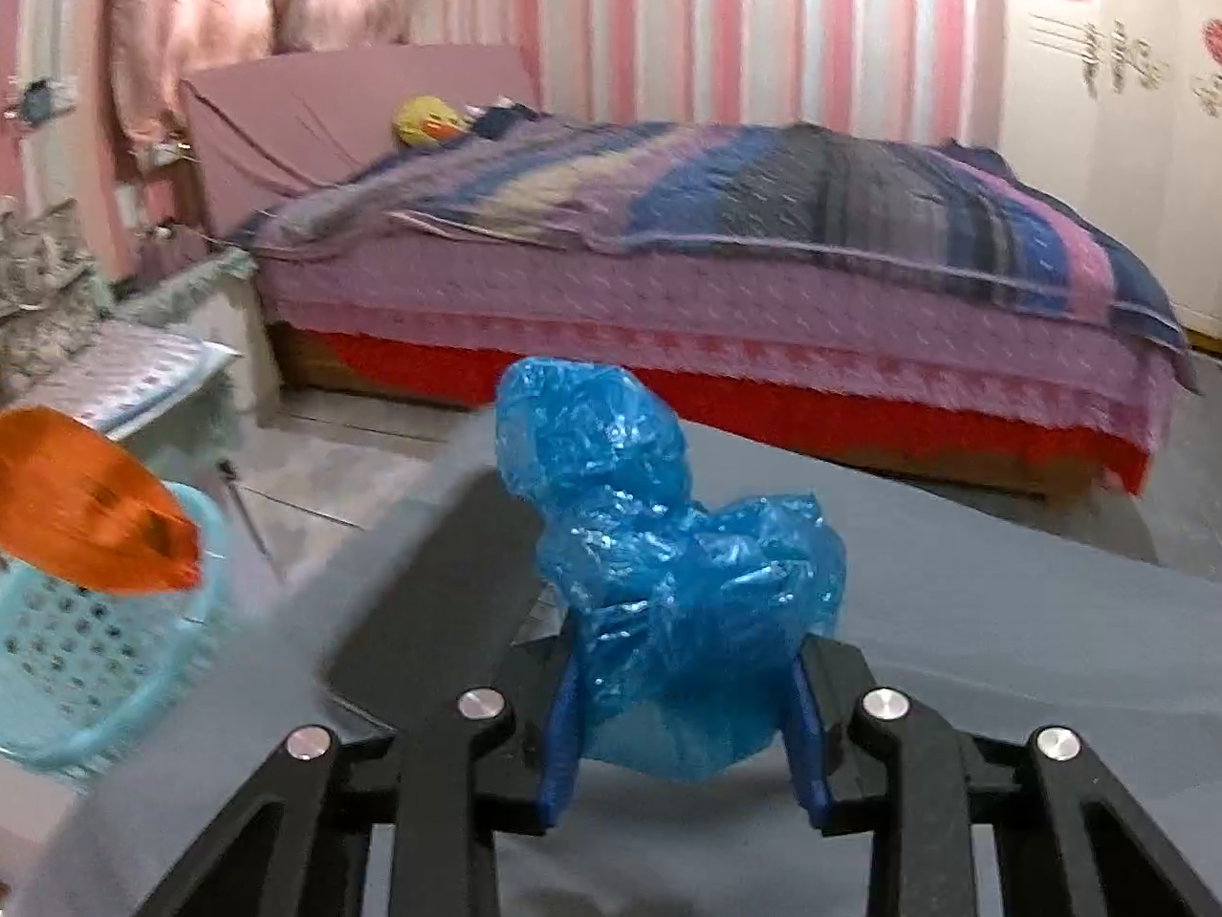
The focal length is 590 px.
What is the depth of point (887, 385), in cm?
95.0
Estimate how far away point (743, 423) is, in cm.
107.0
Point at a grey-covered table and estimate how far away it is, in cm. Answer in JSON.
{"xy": [1061, 674], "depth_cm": 19.8}
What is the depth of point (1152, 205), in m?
1.640
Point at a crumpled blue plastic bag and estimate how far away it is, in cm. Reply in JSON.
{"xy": [669, 550], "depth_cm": 9.8}
